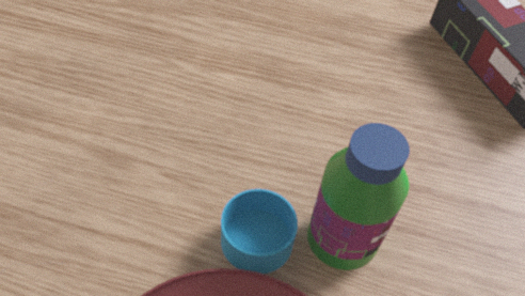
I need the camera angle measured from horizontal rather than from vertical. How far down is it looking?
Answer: ~53 deg
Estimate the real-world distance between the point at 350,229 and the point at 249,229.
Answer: ~7.6 centimeters
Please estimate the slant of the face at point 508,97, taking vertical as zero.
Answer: ~0 deg
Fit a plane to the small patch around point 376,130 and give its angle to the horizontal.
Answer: ~0 deg
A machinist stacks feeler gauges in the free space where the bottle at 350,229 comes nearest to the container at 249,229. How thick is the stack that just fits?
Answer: ~1.0 centimeters
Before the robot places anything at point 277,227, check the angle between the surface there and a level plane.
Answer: ~1 deg
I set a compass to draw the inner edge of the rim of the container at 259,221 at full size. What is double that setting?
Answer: ~4.4 centimeters
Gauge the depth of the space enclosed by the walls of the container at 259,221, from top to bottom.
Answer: ~2.3 centimeters
